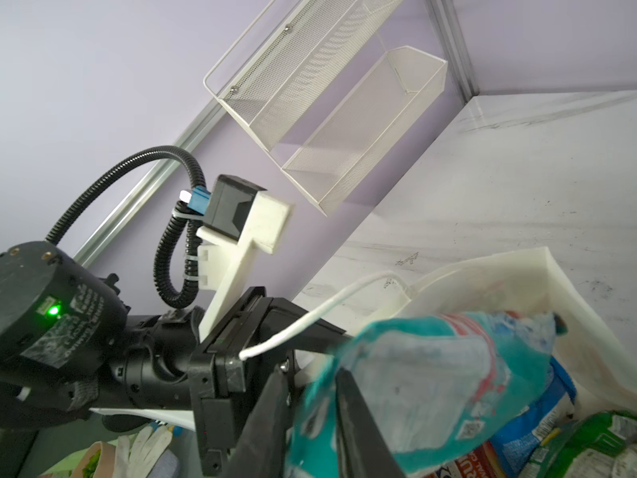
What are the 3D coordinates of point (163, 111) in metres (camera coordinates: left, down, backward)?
(0.273, -0.211, -0.454)

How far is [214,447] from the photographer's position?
0.137 m

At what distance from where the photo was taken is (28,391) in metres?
0.130

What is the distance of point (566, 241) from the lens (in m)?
0.381

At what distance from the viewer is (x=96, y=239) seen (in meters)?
0.474

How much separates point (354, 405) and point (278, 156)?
20.84 inches

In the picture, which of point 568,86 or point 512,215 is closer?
point 512,215

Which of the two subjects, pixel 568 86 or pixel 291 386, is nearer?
pixel 291 386

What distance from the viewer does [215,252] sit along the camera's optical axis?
150 millimetres

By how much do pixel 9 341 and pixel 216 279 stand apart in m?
0.087

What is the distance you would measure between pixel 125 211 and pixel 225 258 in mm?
454

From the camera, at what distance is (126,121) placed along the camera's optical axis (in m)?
0.440

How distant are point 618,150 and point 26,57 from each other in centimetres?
87.0

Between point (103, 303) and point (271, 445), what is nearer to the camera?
point (271, 445)

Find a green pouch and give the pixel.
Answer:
(592,438)

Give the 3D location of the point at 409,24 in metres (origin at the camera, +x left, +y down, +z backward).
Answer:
(-0.200, -0.442, -0.584)

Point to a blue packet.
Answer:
(543, 417)

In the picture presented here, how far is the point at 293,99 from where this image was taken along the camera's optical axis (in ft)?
1.322

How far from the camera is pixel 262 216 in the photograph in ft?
0.468

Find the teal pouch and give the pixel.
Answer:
(447, 372)
